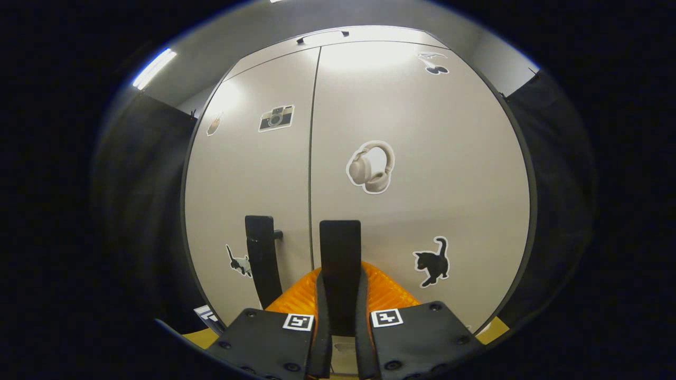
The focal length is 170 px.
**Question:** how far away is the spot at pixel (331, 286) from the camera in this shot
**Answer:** 110mm

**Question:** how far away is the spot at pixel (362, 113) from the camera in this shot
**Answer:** 166mm

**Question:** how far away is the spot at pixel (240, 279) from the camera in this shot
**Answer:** 183mm

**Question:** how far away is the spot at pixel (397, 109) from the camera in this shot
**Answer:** 158mm

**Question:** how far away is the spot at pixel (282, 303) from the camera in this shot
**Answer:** 77mm

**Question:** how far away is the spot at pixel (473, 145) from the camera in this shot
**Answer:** 135mm

